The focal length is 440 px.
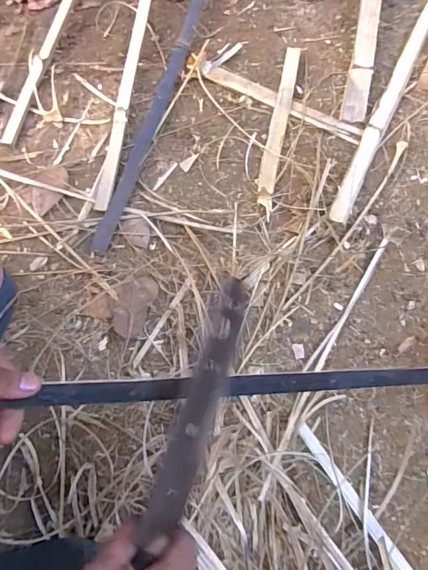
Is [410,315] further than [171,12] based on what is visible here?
No

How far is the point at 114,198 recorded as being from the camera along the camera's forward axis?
67.2 centimetres

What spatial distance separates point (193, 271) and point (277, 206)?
167mm

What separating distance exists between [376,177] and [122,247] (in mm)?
422

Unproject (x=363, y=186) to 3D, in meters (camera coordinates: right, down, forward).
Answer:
(0.243, -0.163, 0.689)

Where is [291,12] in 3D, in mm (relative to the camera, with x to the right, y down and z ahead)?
(156, -552, 820)

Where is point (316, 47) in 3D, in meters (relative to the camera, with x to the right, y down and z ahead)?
(0.198, -0.460, 0.787)

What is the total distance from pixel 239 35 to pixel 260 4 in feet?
0.314

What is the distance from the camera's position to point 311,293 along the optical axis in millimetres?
631

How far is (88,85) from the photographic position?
2.457 feet

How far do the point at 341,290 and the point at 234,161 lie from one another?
271 mm

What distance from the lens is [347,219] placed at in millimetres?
665

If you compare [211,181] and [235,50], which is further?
[235,50]

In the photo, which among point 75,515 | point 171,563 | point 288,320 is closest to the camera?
point 171,563

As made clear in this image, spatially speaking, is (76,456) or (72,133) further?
(72,133)

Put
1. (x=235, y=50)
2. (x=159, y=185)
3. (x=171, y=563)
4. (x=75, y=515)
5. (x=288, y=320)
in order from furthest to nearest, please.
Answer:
(x=235, y=50), (x=159, y=185), (x=288, y=320), (x=75, y=515), (x=171, y=563)

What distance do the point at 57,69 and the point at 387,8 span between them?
659mm

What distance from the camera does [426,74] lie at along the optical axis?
2.469ft

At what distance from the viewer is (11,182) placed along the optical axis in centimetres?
67.4

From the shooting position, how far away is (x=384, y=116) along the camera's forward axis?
0.713m

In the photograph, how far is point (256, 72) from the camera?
2.524 feet

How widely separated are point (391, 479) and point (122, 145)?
0.615m

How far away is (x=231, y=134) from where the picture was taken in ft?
2.360
